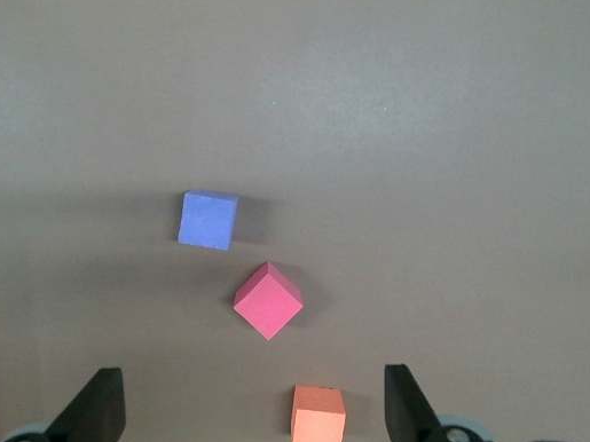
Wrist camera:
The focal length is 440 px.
Give the 3D distance separating the surface at (17, 375) and the surface at (293, 116). I need it in inches. Leave out the unit. 19.9
Give the 3D distance separating the surface at (303, 179) and the surface at (117, 287). I need it in inches. Leave out the unit. 11.0
Give the 3D distance separating the surface at (245, 186) and the surface at (519, 260). I need it in inches. Leave out the unit. 14.6
distance camera the surface at (303, 179)
I need it in inches. Leave out the unit. 22.0
depth from camera for the surface at (17, 375)
I need it in inches. Leave out the unit. 23.2
Range to the surface at (117, 287)? I need it in inches. Leave out the unit. 22.5
